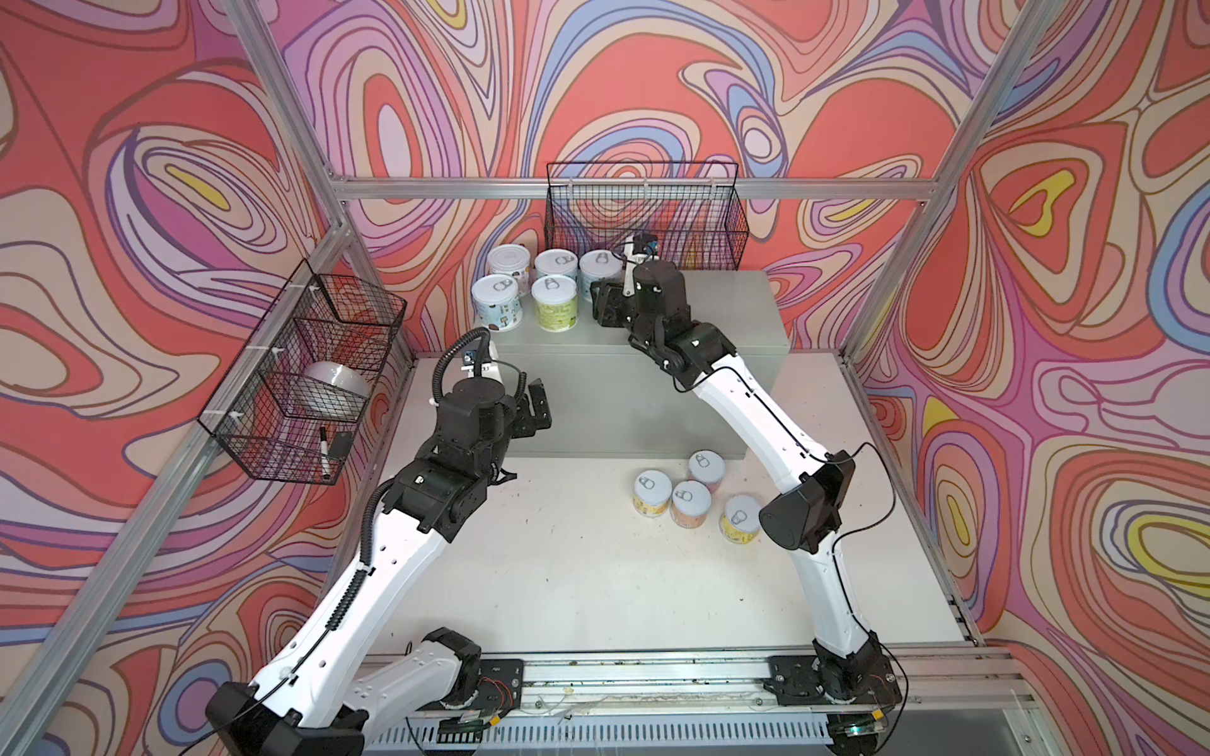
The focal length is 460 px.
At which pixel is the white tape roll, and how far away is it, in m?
(329, 387), 0.707 m
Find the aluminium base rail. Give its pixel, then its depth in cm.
(931, 679), 77.1 cm
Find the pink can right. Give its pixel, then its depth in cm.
(704, 465), 95.3 cm
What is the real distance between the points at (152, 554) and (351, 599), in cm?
31.5
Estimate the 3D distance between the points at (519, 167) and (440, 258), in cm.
28.7
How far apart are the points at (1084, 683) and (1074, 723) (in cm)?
7.0
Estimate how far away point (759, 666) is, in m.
0.78
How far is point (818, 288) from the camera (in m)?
1.14
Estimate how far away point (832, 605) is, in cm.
61.9
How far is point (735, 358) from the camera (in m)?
0.60
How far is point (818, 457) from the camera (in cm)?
55.1
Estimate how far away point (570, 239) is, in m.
1.04
